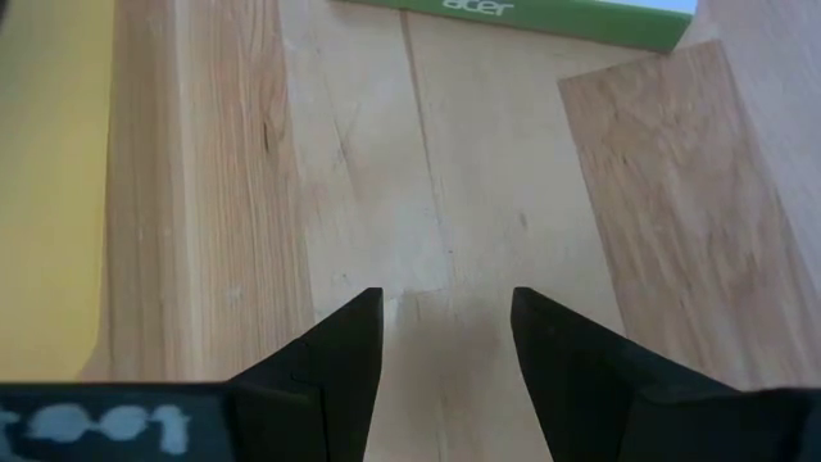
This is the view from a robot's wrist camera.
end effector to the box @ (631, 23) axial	3.6 cm
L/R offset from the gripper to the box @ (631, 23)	Right 5.3 cm
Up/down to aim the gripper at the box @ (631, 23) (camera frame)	Up
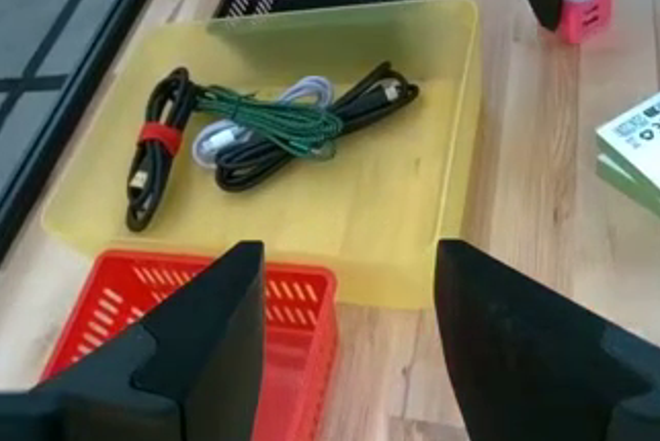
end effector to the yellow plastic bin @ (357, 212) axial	28.0 cm
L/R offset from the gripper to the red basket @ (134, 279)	Left 10.7 cm
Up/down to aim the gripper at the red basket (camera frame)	Down
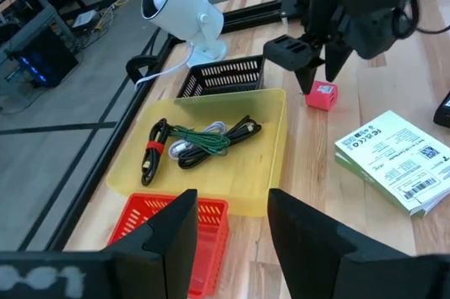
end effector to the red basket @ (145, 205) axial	24.8 cm
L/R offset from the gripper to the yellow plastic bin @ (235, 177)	Right 2.7 cm
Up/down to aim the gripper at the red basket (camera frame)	Down
